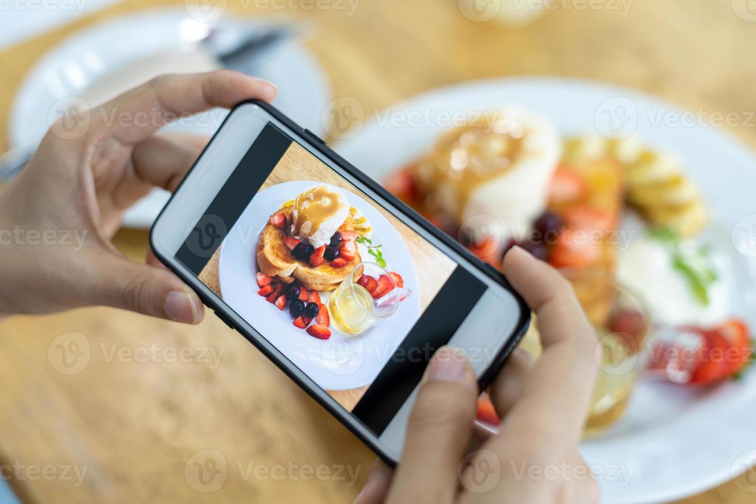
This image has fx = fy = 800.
Q: Actual length of the smartphone, please. Answer in millimeters. Roughly is fine. Digits only.
A: 133
Q: How much length does the white plate at pixel <148, 43> have? Answer in millimeters. Roughly is fine. Digits only.
A: 180
Q: Set the gripper width for the red fruit at pixel <574, 251>: how wide is it? Answer in millimeters. Roughly is fine. Digits only.
A: 27
Q: Measure how far the smartphone at pixel <331, 264> and the white plate at pixel <148, 43> are from each other. Answer in millimeters. Roughly is fine. Digits only.
A: 274
